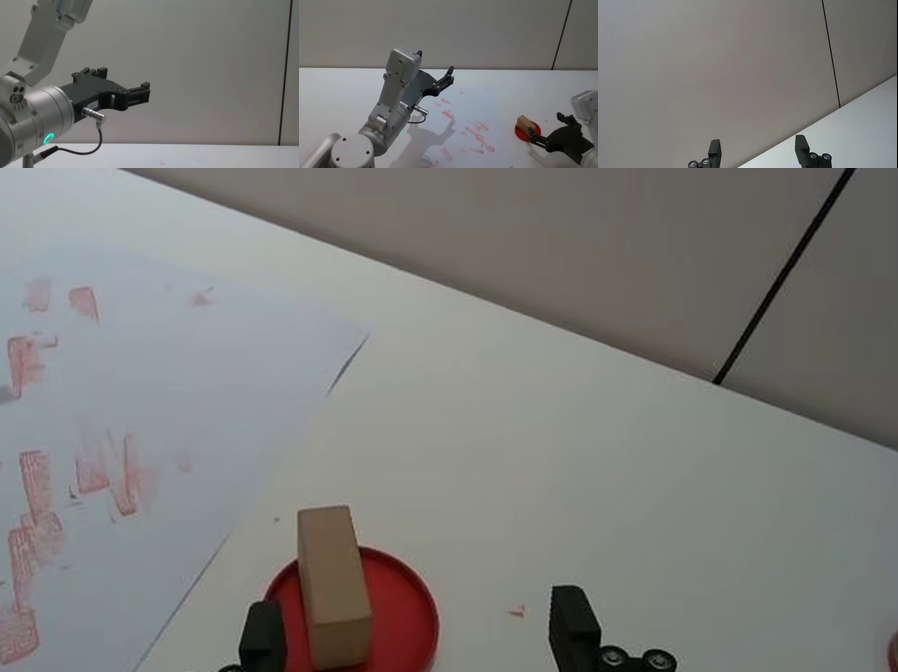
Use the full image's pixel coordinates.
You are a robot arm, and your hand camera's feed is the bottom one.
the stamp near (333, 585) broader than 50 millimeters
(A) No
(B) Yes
A
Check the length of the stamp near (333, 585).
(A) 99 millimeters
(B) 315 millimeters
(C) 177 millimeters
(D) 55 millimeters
D
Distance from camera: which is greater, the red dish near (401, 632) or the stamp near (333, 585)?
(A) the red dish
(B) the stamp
A
